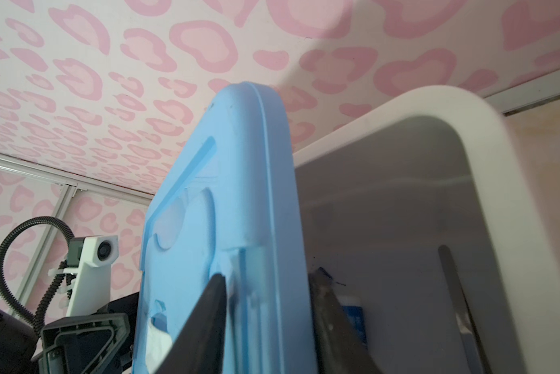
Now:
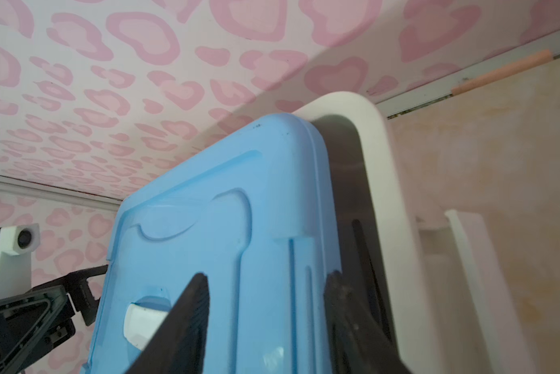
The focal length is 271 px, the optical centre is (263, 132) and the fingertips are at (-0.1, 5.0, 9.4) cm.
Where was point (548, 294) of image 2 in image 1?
out of view
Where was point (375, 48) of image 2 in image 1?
[468, 35]
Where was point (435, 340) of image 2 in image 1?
out of view
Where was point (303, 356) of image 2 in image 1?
out of view
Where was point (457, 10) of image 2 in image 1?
out of view
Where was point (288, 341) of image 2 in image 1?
out of view
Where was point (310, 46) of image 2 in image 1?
[381, 39]
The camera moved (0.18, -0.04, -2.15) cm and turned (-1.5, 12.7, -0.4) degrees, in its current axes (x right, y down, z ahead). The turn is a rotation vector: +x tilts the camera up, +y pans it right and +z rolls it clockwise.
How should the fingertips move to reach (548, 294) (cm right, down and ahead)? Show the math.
Same point in image 1: out of view, so can't triangulate
Depth by eye: about 18.5 cm
Right of the camera: about 19.6 cm
Down from the camera: about 10.3 cm
From the fingertips = (right, down, depth) - fingertips = (19.6, 10.3, 18.5) - (-0.1, 5.0, 9.4) = (19.7, 5.3, 9.1) cm
If I closed now, would that point be between the fingertips? no
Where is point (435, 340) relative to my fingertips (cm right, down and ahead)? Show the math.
Same point in image 1: out of view, so can't triangulate
Depth by eye: about 10.0 cm
Right of the camera: about 6.4 cm
Down from the camera: about 7.2 cm
From the fingertips = (right, down, depth) - fingertips = (6.4, 7.2, 10.0) - (-0.1, 5.0, 9.4) = (6.5, 2.2, 0.6) cm
If I closed now, would that point be between the fingertips? no
